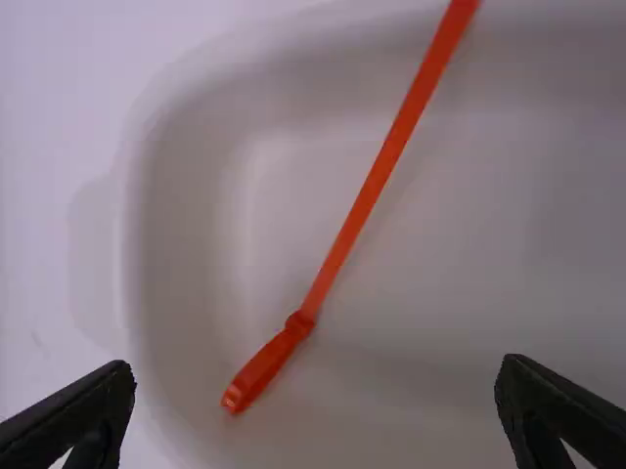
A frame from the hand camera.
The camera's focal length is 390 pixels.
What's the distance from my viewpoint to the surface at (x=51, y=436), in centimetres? about 6.7 cm
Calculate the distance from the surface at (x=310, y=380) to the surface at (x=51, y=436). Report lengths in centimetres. about 9.8 cm
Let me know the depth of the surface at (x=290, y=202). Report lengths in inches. about 6.0 in
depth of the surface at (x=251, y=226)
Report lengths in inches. about 6.2 in
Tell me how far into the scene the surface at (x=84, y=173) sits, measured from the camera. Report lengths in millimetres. about 194 mm
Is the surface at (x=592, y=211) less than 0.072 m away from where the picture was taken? no
